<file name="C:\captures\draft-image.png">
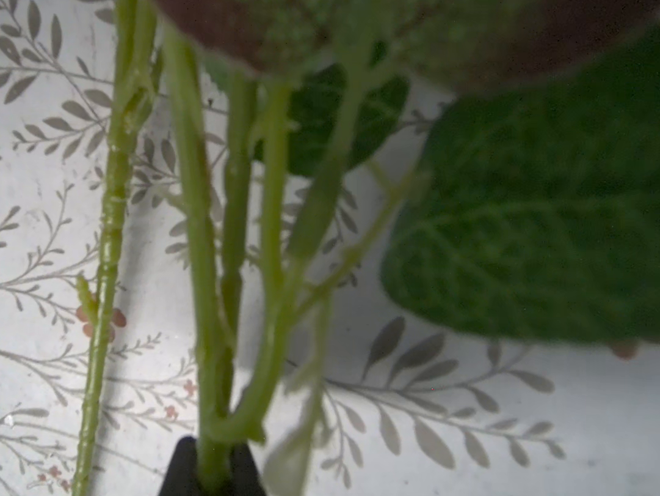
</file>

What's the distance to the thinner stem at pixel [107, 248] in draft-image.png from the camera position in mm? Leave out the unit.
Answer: 101
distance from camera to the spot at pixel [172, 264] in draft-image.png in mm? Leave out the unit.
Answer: 104
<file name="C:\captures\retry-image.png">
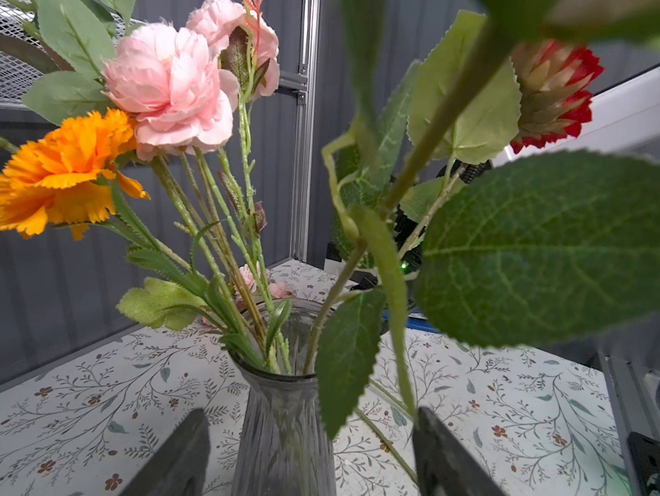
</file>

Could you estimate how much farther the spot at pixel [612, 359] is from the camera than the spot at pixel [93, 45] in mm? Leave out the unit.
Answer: 450
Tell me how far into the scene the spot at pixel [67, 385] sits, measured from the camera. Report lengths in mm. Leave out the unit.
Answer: 427
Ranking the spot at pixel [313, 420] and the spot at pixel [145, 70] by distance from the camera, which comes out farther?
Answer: spot at pixel [313, 420]
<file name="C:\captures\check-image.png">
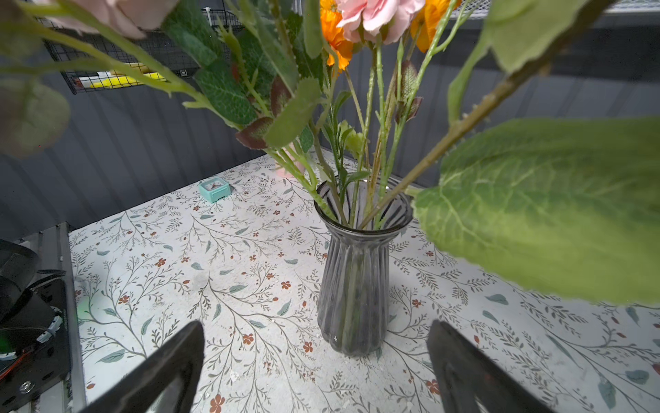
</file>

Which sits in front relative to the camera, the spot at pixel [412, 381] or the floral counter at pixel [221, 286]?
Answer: spot at pixel [412, 381]
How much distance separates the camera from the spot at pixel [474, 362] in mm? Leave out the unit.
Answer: 72
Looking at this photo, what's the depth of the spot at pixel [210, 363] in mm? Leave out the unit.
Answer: 314
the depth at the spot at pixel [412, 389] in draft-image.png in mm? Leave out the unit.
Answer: 113
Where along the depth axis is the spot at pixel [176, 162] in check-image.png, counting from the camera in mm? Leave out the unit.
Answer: 686
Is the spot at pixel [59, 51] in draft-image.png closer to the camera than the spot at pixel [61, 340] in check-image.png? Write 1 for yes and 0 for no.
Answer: 1
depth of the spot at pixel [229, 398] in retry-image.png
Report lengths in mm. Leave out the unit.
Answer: 441
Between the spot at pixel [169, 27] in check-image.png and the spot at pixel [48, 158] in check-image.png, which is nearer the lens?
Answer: spot at pixel [169, 27] in check-image.png
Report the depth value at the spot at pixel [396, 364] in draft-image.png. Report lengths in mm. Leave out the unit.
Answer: 111
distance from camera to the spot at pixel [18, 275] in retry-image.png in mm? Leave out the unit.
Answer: 424
